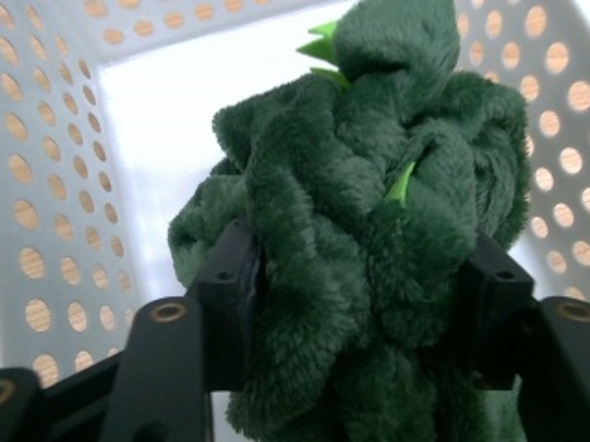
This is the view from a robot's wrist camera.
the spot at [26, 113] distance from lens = 5 in
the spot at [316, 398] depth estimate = 3 in
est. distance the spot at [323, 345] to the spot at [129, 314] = 4 in
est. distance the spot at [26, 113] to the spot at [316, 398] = 5 in
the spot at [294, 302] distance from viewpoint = 3 in
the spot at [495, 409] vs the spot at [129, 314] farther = The spot at [129, 314]
